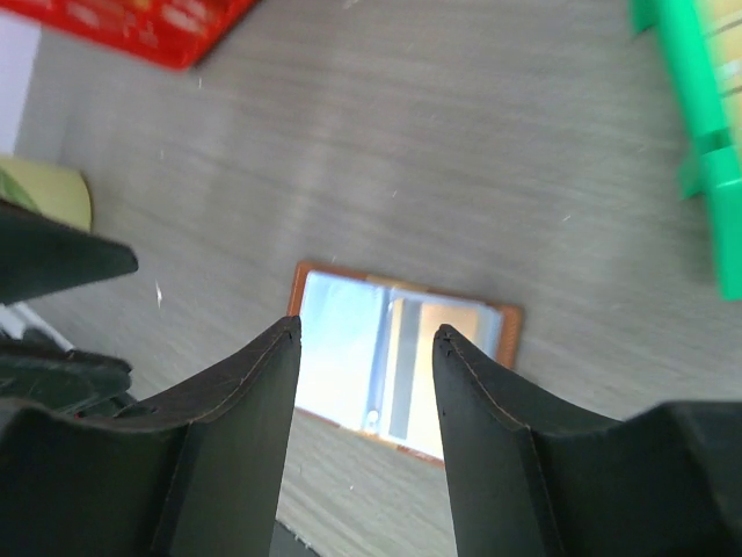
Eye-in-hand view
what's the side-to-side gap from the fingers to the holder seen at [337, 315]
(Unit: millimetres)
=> 21 millimetres to the left.
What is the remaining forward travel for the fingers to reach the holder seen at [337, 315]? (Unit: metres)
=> Approximately 0.094 metres.
